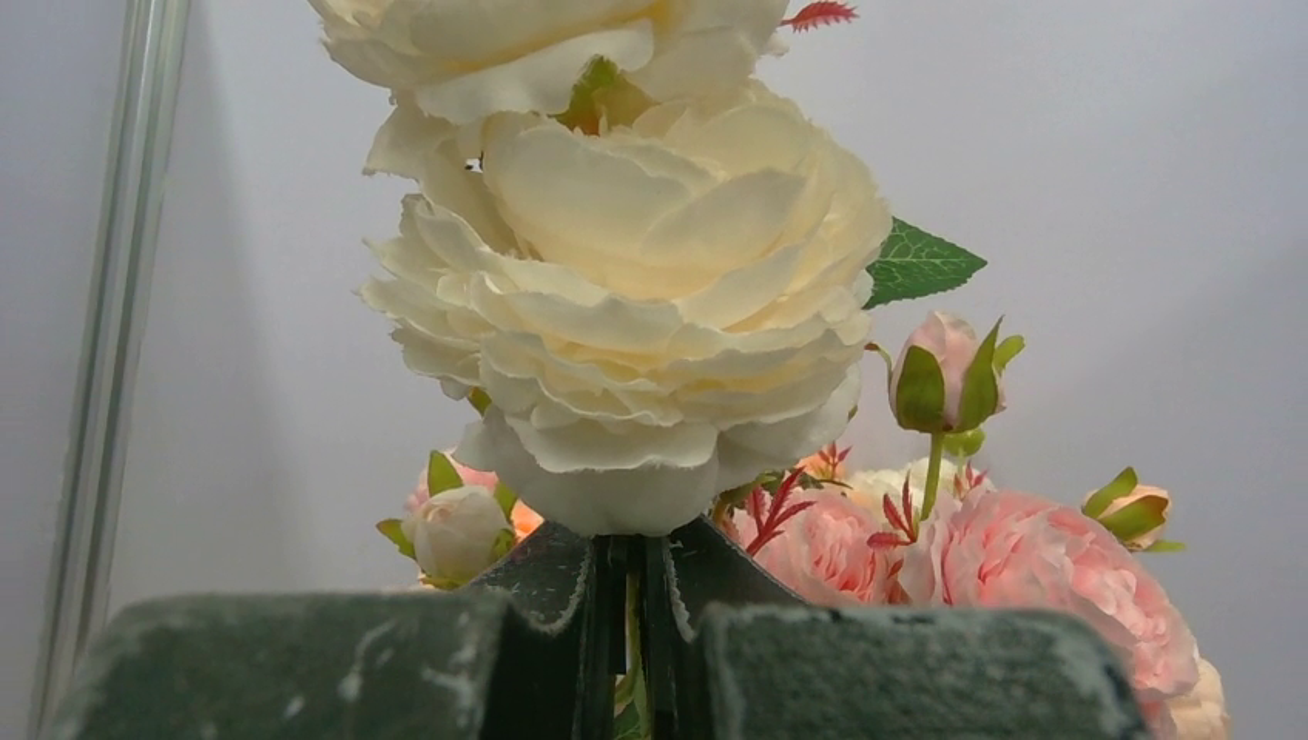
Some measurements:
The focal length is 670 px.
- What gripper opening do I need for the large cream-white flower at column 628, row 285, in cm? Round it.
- The large cream-white flower at column 628, row 285: about 7cm.
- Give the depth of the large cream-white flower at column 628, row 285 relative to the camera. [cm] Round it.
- Maybe 8cm.
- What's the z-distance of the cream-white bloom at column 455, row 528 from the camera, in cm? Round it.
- It's 16cm away.
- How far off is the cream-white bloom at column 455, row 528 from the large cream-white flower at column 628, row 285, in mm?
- Approximately 103mm.
